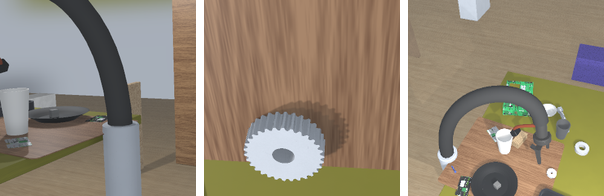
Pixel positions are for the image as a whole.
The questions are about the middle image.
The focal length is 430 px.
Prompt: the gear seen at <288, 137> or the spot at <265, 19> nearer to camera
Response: spot at <265, 19>

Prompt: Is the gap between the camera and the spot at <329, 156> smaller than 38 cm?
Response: Yes.

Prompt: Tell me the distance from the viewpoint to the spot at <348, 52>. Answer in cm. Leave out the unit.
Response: 19.5

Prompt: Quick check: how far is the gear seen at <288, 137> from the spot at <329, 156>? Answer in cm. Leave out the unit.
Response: 3.5

